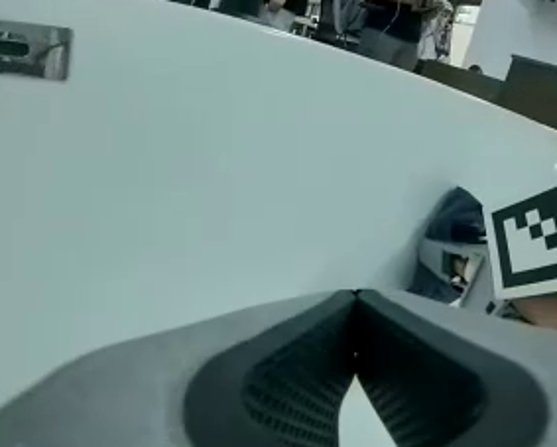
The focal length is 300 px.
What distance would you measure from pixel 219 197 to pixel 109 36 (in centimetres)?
11.8

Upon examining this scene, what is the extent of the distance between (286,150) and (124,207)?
0.112 meters

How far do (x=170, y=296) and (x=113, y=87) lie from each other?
14.6 cm

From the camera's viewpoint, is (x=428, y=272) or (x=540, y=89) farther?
(x=540, y=89)

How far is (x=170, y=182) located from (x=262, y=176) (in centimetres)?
6.1

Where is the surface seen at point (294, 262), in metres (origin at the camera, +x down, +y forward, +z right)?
(0.033, 0.259, 0.013)

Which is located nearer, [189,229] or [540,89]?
[189,229]

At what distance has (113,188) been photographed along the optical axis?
178 mm

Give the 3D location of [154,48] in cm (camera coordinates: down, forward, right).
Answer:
(-9.2, 14.8, -7.4)

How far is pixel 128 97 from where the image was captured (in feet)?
0.514

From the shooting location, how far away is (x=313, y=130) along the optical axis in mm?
209

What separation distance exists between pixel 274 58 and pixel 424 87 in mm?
149

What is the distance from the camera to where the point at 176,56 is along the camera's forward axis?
154 millimetres

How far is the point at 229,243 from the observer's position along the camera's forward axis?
0.742ft

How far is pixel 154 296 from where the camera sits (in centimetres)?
22.2

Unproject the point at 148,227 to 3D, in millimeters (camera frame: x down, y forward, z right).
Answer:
(5, 198, -84)

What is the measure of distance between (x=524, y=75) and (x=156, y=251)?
3.178 ft

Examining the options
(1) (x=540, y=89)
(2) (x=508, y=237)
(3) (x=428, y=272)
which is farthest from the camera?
(1) (x=540, y=89)

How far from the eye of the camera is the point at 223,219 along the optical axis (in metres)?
0.216

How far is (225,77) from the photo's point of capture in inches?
6.68

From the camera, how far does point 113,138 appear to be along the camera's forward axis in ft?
0.540

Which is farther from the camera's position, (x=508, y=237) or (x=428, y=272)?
(x=428, y=272)

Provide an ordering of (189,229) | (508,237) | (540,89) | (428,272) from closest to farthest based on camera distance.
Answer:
(508,237), (189,229), (428,272), (540,89)
